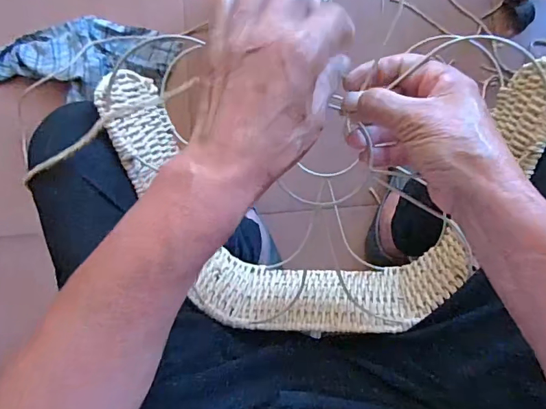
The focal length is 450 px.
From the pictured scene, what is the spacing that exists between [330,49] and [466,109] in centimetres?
10.2

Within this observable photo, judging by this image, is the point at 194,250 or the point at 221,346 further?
the point at 221,346

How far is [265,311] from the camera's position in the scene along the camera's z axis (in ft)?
1.484

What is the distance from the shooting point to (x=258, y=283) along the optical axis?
512 millimetres

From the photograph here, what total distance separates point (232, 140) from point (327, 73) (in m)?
0.095

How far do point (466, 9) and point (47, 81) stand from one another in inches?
31.58

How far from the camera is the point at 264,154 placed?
281 millimetres

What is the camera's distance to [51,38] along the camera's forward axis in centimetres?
93.1

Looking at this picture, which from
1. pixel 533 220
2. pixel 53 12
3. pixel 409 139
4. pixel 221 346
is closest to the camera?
pixel 533 220

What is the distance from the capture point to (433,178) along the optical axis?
0.309m

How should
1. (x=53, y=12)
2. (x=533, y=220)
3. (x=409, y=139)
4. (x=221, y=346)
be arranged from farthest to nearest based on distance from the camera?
1. (x=53, y=12)
2. (x=221, y=346)
3. (x=409, y=139)
4. (x=533, y=220)

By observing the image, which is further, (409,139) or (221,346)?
(221,346)

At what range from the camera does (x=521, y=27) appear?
0.813m

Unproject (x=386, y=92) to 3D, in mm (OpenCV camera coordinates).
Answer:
(80, -79, 317)

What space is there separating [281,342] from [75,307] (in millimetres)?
199

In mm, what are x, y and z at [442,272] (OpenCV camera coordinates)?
(167, 67, 439)

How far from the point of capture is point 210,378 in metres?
0.408

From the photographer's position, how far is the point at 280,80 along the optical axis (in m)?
0.274

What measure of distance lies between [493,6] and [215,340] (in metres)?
0.788

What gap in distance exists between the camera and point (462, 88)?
319 millimetres

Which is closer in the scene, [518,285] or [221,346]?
[518,285]

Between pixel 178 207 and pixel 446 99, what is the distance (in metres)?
0.197

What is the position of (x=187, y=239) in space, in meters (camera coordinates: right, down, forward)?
(-0.050, 0.021, 0.272)
